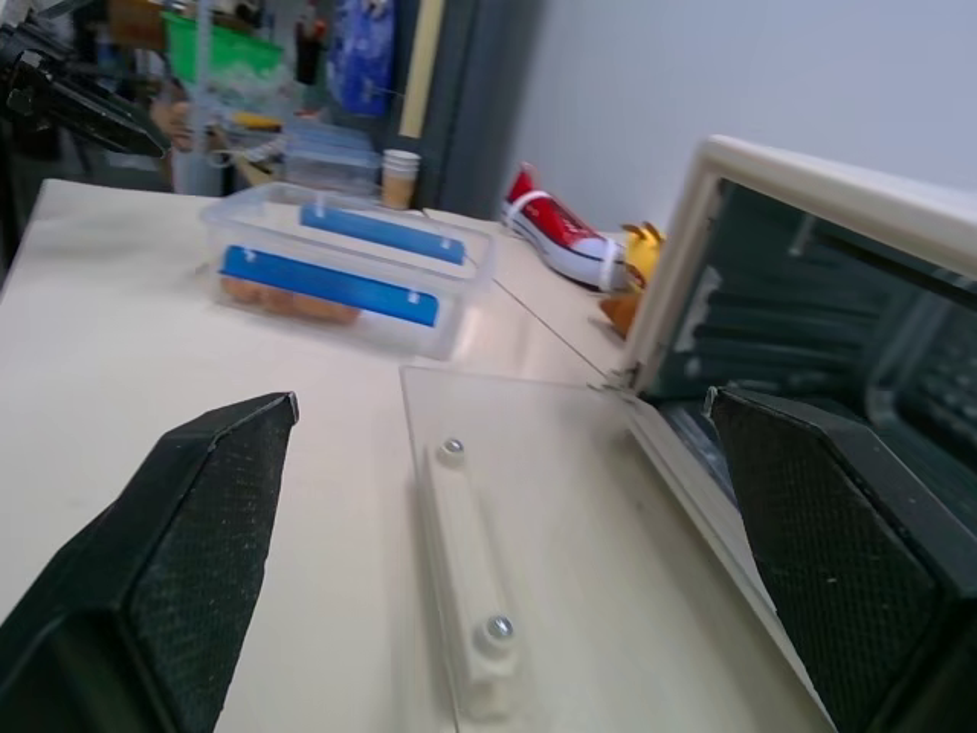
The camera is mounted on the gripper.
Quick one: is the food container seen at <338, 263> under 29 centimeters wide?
yes
